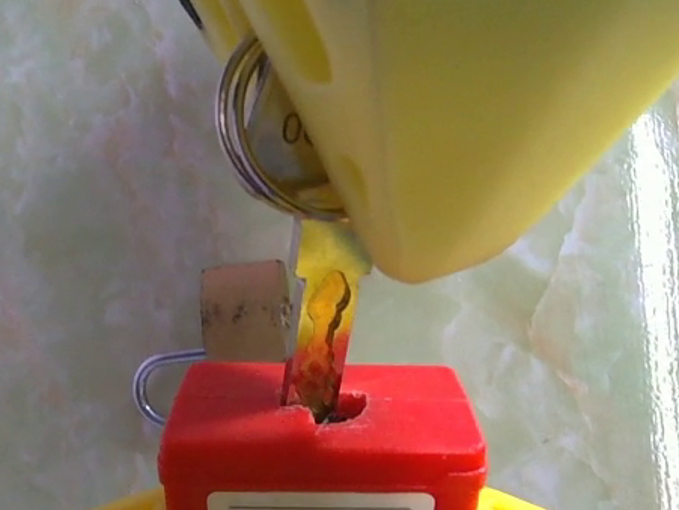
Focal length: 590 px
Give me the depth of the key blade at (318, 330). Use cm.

7.3 centimeters

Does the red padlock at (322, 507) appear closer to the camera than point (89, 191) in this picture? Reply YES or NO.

YES

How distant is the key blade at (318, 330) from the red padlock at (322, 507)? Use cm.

2.1 centimeters

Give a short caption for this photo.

Gripper working at a lock on a marbled surface

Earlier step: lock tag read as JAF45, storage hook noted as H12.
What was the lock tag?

JAF45

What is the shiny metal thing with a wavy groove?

A key

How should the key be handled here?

Keep it straight and don't force it

